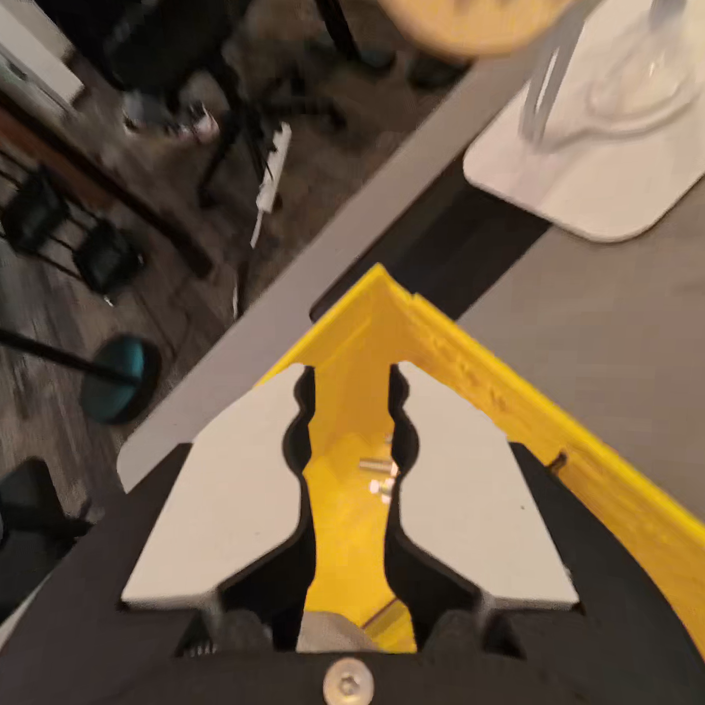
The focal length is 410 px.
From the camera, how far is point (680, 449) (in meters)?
0.23

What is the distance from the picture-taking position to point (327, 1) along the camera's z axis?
1657 mm

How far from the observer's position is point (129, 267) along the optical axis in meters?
1.88

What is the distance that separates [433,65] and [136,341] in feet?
4.78

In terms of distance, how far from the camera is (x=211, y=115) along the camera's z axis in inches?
80.84

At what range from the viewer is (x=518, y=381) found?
0.616ft

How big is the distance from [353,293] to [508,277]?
142mm

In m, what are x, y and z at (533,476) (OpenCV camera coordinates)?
(0.037, 0.026, 0.081)

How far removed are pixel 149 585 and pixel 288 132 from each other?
165.1 centimetres

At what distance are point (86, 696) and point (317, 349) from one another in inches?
8.68

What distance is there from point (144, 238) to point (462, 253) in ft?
6.68

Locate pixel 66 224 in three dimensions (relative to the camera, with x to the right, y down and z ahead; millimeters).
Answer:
(-1639, -704, 2464)

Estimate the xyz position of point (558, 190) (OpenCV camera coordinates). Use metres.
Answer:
(0.158, -0.120, 0.333)

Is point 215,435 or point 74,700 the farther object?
point 215,435

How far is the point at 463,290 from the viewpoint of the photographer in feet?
1.11

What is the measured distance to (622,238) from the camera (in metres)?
0.30

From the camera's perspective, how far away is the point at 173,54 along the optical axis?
127.4cm

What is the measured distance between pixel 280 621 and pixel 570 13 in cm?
38.2

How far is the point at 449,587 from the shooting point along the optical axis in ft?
0.20
